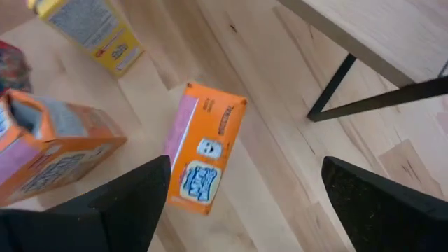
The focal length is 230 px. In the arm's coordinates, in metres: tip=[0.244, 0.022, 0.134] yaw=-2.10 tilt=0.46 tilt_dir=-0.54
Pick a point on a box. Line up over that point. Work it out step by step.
Box: pixel (201, 155)
Where the gripper would land: (235, 157)
Error right in the picture ≈ -0.026 m
Error up in the picture ≈ 0.003 m
Picture right, in the arm's axes = (cos(yaw), sin(yaw)) = (cos(-2.10), sin(-2.10)) = (-0.505, -0.863)
Picture up, in the arm's axes = (-sin(yaw), cos(yaw)) = (0.863, -0.505)
Move = error right × picture right + error up × picture up = -0.026 × (-0.505, -0.863) + 0.003 × (0.863, -0.505) = (0.016, 0.021) m
Goal = tip + move = (0.244, 0.022) + (0.016, 0.021) = (0.260, 0.043) m
Length of the move = √(0.016² + 0.021²) = 0.026 m
Lined up before the move (within 0.02 m)? 0.026 ≥ 0.02, so no
